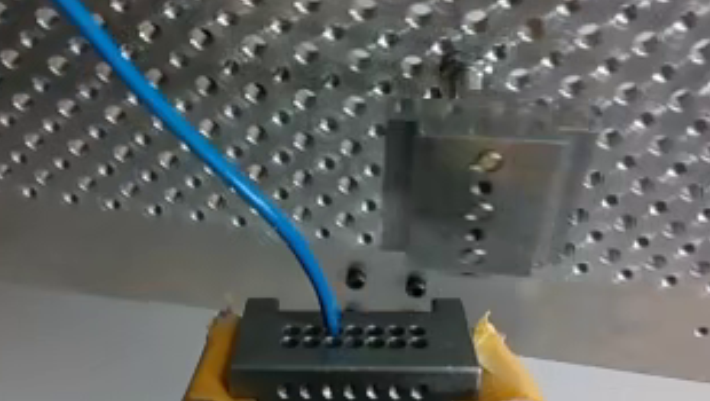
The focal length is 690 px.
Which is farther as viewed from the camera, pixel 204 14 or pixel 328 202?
pixel 328 202

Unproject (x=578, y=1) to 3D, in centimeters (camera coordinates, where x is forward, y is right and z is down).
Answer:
(24.4, 7.6, -6.8)

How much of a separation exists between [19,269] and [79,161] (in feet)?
0.302

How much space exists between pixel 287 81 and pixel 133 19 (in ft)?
0.203

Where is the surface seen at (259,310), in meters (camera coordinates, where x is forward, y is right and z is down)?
(0.125, -0.017, 0.020)

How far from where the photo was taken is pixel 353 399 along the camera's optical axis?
112 mm

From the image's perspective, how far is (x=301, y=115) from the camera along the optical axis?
28.5 centimetres

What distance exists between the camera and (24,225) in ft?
1.126

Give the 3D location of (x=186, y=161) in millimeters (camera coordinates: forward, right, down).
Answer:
(307, -75, -17)

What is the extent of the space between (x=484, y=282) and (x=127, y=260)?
0.592 ft

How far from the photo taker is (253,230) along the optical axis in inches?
12.92

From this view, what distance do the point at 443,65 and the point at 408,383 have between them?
0.574ft

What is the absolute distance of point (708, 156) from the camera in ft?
0.911

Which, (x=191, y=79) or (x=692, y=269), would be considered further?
(x=692, y=269)

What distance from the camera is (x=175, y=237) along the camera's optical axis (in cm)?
33.7

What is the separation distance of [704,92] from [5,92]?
0.911 ft

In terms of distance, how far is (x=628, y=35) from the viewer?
0.249m

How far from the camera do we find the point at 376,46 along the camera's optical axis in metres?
0.263

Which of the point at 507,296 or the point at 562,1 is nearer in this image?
the point at 562,1

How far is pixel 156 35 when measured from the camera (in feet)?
0.890

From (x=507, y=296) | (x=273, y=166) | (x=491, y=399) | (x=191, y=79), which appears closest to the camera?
(x=491, y=399)

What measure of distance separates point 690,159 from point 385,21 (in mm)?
133

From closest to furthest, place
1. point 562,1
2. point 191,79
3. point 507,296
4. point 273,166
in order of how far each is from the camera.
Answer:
point 562,1
point 191,79
point 273,166
point 507,296
